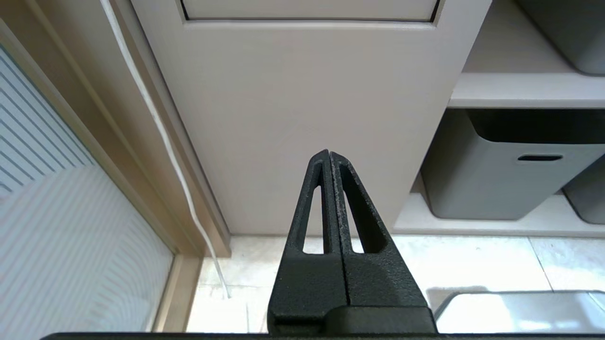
Is the separation between the surface at (116, 46) and the camera under 20 centimeters? Yes or no?
no
Is the separation between the surface at (441, 169) and the camera under 43 centimeters? Yes or no?
no
Is the separation between the surface at (312, 136) and the camera under 100 centimeters? Yes or no?
yes
